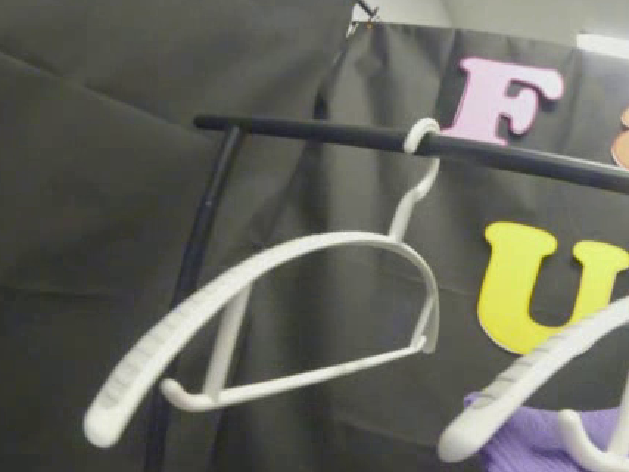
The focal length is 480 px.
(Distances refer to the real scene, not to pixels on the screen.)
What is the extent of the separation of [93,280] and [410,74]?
99.5 cm

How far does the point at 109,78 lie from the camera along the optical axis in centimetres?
76.9

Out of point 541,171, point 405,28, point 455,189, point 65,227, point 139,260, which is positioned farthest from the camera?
point 405,28

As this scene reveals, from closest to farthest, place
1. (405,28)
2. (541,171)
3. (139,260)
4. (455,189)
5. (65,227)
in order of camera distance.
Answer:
(541,171) < (65,227) < (139,260) < (455,189) < (405,28)

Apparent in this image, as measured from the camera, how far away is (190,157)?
962 mm

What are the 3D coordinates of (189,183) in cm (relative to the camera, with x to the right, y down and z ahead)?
(-26.8, -12.5, 96.7)

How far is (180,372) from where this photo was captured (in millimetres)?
922

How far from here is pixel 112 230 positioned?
2.734 ft

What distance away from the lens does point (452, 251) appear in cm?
103.0

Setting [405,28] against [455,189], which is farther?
[405,28]

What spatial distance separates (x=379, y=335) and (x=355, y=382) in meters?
0.126

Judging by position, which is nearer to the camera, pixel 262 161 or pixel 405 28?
pixel 262 161

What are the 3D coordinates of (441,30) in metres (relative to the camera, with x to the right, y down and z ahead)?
(0.356, -0.730, 1.291)

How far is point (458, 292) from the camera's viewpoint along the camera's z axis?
99.4cm

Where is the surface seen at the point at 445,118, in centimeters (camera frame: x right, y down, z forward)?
(33.1, -35.4, 116.6)

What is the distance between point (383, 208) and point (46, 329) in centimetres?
78.8

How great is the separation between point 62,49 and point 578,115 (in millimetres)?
1164

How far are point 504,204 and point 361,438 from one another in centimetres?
68.0

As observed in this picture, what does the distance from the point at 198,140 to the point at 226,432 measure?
729 millimetres

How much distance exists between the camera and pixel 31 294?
0.706 meters

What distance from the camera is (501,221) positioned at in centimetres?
101.1

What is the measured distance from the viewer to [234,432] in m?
0.976
